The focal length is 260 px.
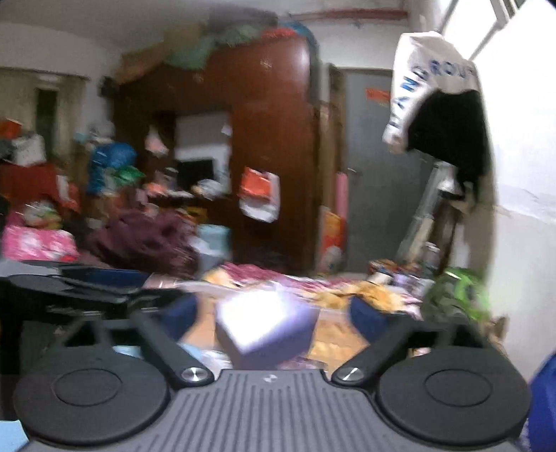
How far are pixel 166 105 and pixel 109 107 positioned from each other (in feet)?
4.481

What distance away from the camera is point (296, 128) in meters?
2.285

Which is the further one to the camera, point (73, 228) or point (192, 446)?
point (73, 228)

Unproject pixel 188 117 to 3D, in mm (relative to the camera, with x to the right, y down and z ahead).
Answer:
(-1156, -1412, 3101)

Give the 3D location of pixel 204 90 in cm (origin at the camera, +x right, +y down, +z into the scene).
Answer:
(-78.3, -146.5, 251.4)

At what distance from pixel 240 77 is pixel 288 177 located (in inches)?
45.33

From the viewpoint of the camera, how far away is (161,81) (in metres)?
2.670

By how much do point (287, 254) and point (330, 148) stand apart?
3.774ft

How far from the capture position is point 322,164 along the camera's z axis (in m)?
2.582

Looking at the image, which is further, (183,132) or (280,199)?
(183,132)

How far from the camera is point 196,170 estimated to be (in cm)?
301.3

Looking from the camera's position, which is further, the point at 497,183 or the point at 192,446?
the point at 497,183

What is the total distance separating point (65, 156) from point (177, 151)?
1.670 metres

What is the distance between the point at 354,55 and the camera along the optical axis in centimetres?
243.4

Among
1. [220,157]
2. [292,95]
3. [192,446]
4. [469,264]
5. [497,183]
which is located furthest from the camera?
[220,157]

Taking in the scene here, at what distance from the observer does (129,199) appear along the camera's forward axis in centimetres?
278.3

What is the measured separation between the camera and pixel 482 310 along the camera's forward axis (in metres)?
0.518

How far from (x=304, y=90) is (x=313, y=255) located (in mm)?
1570

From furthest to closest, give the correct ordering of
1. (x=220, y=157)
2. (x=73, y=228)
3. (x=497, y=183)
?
(x=220, y=157) → (x=73, y=228) → (x=497, y=183)

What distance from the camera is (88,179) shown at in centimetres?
275.9

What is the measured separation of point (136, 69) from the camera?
277.1cm

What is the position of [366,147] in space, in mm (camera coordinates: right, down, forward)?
(859, -770, 2412)

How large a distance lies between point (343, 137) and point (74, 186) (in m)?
3.455
